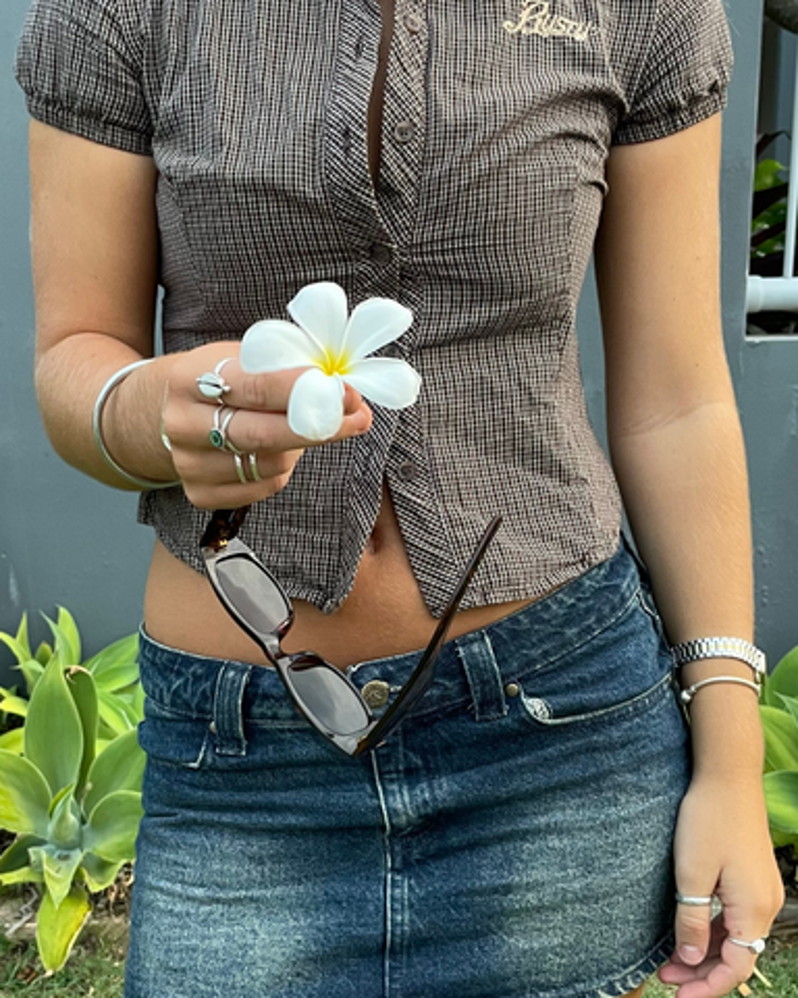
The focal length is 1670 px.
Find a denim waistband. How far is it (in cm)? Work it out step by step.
Position in the image: (451, 672)
Endpoints: (156, 701), (634, 597)
Size in the image = sqrt((634 - 156)^2 + (701 - 597)^2) = 489 px
True size ≈ 28.9 cm
Depth = focal length * true size / size in the image = 1670 * 28.9 / 489 = 98.7 cm
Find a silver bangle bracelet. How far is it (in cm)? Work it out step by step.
Position in the image: (98, 429)
Endpoints: (111, 377), (131, 483)
Size in the image = sqrt((131 - 111)^2 + (483 - 377)^2) = 108 px
True size ≈ 5.9 cm
Depth = focal length * true size / size in the image = 1670 * 5.9 / 108 = 91.2 cm
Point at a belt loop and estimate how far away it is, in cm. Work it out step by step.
Position in the image: (229, 707)
Endpoints: (227, 753), (233, 662)
Size in the image = sqrt((233 - 227)^2 + (753 - 662)^2) = 91 px
True size ≈ 5.3 cm
Depth = focal length * true size / size in the image = 1670 * 5.3 / 91 = 97.3 cm
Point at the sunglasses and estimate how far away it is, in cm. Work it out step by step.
Position in the image: (308, 666)
Endpoints: (200, 545), (410, 710)
Size in the image = sqrt((410 - 200)^2 + (710 - 545)^2) = 267 px
True size ≈ 14.4 cm
Depth = focal length * true size / size in the image = 1670 * 14.4 / 267 = 90.1 cm
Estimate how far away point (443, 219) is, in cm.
97.0
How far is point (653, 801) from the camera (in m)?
1.02
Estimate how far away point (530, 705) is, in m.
0.98
